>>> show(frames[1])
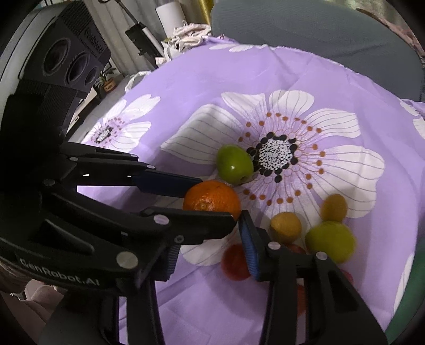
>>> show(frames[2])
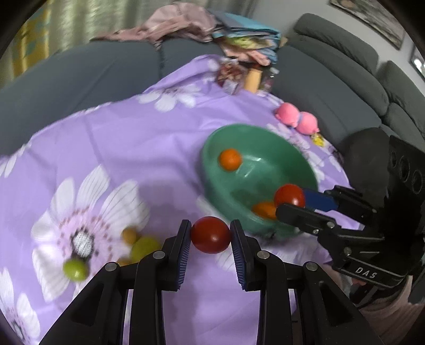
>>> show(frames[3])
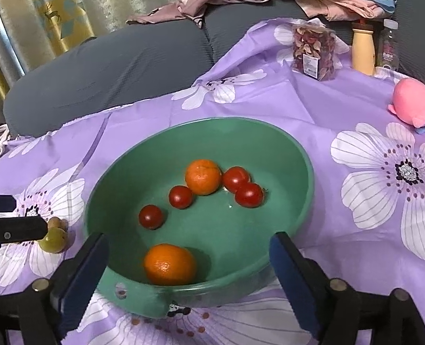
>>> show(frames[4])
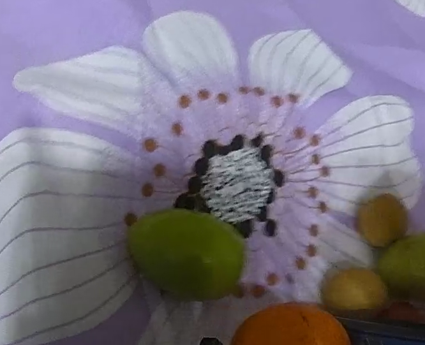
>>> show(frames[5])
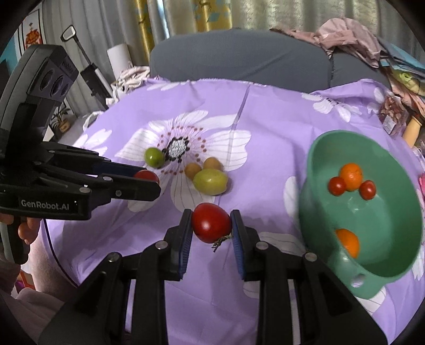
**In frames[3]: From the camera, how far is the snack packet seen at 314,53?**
About 45.1 cm

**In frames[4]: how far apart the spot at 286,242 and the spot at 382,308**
About 5.3 cm

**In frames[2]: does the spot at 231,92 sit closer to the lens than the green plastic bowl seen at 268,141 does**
Nope

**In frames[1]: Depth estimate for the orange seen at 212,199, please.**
About 10.3 cm

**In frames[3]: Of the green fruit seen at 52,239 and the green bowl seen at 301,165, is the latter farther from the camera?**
Nope

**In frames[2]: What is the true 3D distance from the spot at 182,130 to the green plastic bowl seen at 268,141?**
About 18.6 cm

